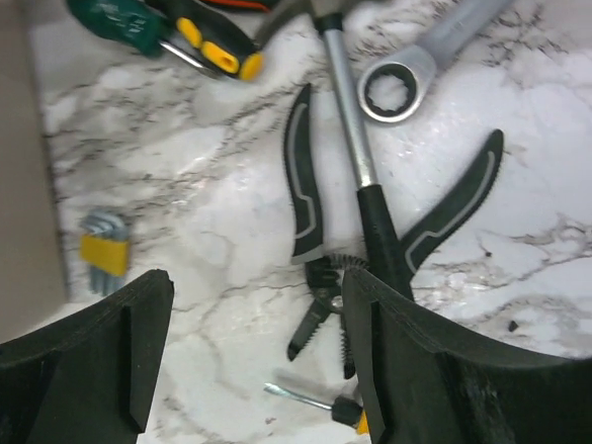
| distance, fingertips to the yellow-handled screwdriver @ (x=345, y=412) | 5.4 in |
| the small hammer from gripper fingertips | 6.2 in |
| the ratchet wrench distance to camera | 8.4 in |
| lateral gap to the ratchet wrench | 3.3 in to the right |
